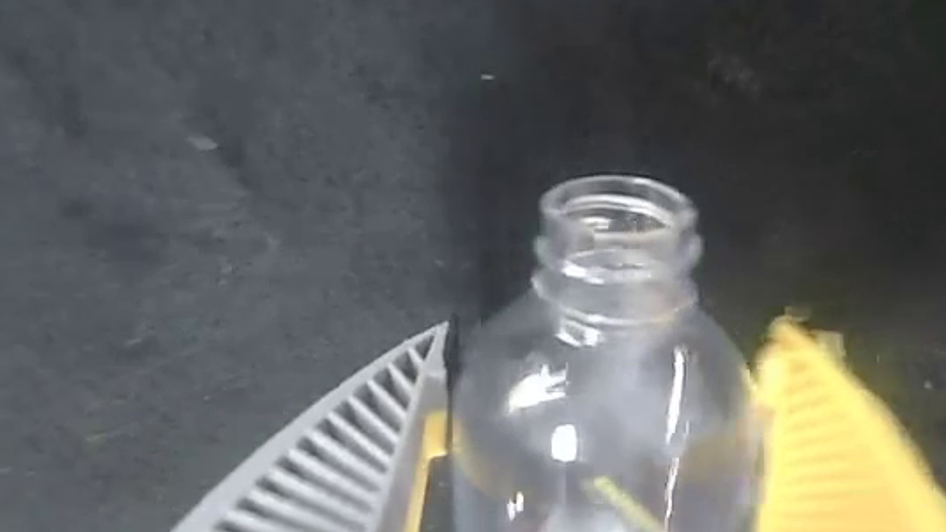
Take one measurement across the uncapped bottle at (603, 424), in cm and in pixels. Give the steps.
Real span: about 4.3 cm
Opposite edges: (451, 424), (757, 424)
Span in the image = 757 - 451 = 306 px
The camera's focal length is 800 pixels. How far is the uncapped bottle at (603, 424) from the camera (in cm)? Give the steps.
Distance = focal length * real span / span in the image = 800 * 4.3 / 306 = 11.2 cm
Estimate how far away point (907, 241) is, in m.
0.123
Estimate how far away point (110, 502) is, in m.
0.168
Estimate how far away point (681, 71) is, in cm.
11.7
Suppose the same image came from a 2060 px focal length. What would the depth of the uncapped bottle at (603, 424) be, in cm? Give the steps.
Distance = focal length * real span / span in the image = 2060 * 4.3 / 306 = 28.9 cm
